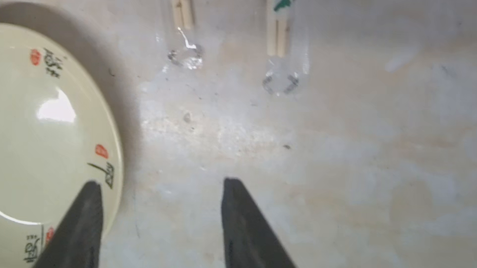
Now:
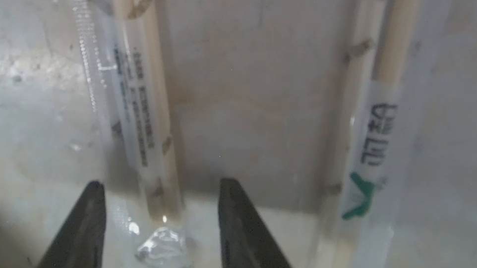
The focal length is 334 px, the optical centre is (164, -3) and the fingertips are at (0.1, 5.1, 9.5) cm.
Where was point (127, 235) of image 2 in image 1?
[163, 45]
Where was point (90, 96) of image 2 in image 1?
out of view
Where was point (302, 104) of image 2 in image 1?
out of view
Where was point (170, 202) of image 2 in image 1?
[185, 13]
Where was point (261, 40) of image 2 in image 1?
out of view
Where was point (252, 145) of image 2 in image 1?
out of view
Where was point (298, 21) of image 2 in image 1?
out of view
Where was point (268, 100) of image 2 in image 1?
out of view
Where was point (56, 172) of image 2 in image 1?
[127, 8]
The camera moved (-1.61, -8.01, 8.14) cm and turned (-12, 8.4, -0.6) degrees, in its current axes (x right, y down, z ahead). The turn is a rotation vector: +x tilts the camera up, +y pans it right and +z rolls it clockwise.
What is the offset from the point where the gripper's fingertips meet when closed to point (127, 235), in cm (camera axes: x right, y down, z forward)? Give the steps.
Same point in image 1: (163, 45)
Lens distortion: small
Corrected for the turn = (163, 45) rotated by (12, -8.4, 0.6) degrees = (114, -26)
Shift in y = -26 - 235 = -261 px
Pixels from centre = -26 - (-3) = -23 px
Depth = (focal length · move down - pixels from centre · move ahead) / shift = (334 · (-8.01) - (-23) · 8.14) / (-261) = (-2675.34 - (-187.22)) / (-261) = -2488.12 / (-261) = 9.5 cm
Right of the camera ≈ -1.1 cm
Down from the camera ≈ 6.3 cm
From the fingertips = (right, down, depth) - fingertips = (-1.1, 6.3, 9.5) - (0.1, 5.1, 9.5) = (-1.2, 1.2, 0.0) cm
Is that point where the fingertips would close? maybe
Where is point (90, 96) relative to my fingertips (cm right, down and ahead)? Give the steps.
Same point in image 1: out of view, so can't triangulate
Depth by eye ≈ 8.8 cm
Right of the camera ≈ -2.0 cm
Down from the camera ≈ 2.4 cm
From the fingertips = (right, down, depth) - fingertips = (-2.0, 2.4, 8.8) - (0.1, 5.1, 9.5) = (-2.1, -2.7, -0.7) cm
Is that point where the fingertips would close? no
